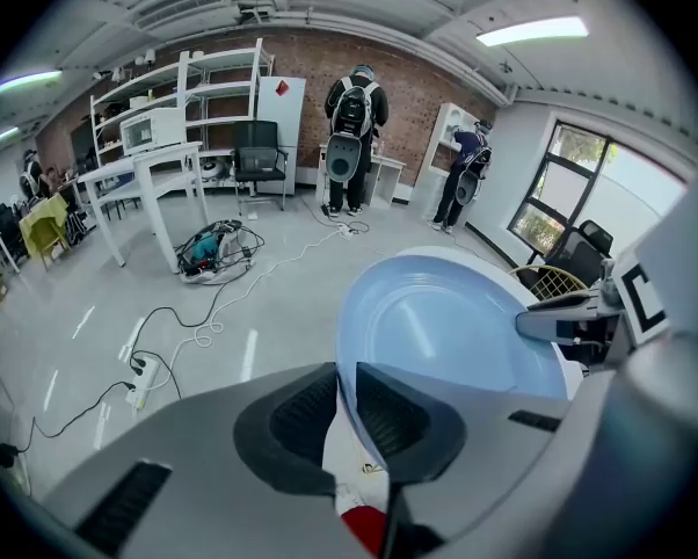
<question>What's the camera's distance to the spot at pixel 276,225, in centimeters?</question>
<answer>155.2 cm</answer>
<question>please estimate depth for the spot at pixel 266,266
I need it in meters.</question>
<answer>1.130 m</answer>
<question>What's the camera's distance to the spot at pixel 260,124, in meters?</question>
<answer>1.384 m</answer>
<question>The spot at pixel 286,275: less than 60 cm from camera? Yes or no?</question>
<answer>no</answer>
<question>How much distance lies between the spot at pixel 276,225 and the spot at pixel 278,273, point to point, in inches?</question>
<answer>27.0 in</answer>
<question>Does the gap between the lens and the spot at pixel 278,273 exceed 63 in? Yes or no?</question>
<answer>no</answer>
